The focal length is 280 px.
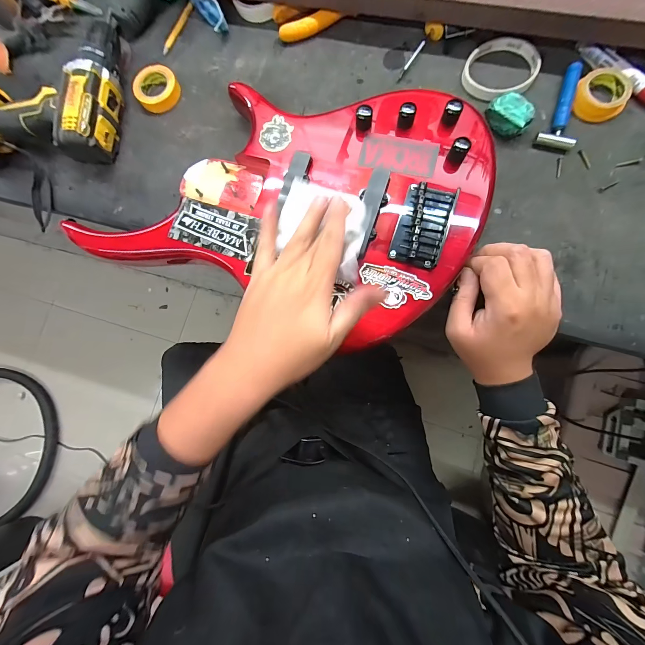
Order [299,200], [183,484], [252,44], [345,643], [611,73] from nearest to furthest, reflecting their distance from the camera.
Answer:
1. [345,643]
2. [183,484]
3. [299,200]
4. [611,73]
5. [252,44]

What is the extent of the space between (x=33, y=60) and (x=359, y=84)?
0.511 meters

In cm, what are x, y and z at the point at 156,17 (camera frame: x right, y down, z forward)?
(-24.8, -45.4, 41.9)

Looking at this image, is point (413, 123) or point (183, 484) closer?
point (183, 484)

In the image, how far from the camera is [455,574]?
0.253m

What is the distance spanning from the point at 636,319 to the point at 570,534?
0.780ft

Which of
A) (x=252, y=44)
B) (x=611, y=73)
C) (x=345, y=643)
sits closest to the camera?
(x=345, y=643)

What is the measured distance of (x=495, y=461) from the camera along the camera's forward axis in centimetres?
32.8

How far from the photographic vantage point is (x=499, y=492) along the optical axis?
0.331 m

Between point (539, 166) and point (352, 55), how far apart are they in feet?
0.931

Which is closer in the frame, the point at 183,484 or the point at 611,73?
the point at 183,484

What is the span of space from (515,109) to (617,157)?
0.435 feet

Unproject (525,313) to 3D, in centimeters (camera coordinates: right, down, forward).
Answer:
(19.2, -0.8, 26.6)

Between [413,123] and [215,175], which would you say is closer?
[413,123]

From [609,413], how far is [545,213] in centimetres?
59.5

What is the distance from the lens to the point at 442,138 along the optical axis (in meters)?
0.304

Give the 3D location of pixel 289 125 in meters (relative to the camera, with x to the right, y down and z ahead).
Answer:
(-0.037, -0.227, 0.323)

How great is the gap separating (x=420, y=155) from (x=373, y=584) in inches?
15.72

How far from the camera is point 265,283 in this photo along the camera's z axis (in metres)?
0.256

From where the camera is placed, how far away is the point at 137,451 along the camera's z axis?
254mm

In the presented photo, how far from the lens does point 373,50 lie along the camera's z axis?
378 millimetres

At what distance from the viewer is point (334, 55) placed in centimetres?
38.4

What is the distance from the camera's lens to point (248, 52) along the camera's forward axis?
0.399 m
